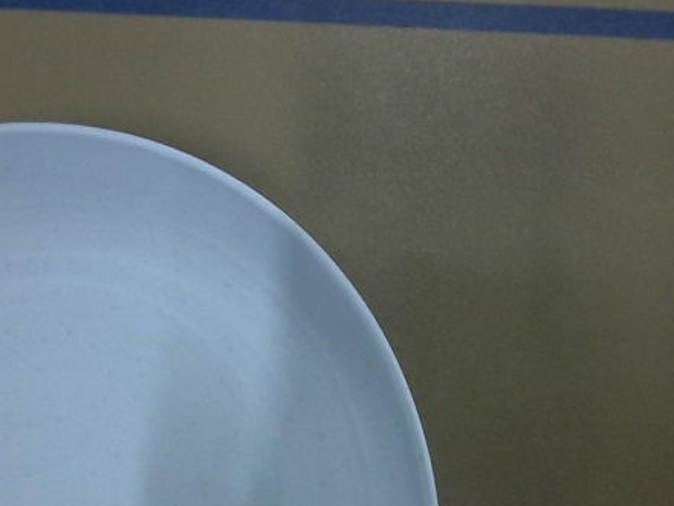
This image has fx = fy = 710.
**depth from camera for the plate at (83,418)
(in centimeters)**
about 20.2 cm

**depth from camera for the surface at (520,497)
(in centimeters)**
about 19.4 cm

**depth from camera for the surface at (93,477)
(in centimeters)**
about 19.7 cm

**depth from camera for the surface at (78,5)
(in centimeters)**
about 24.3 cm

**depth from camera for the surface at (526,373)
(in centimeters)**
about 20.2 cm

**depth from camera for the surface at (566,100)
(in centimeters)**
about 22.3 cm

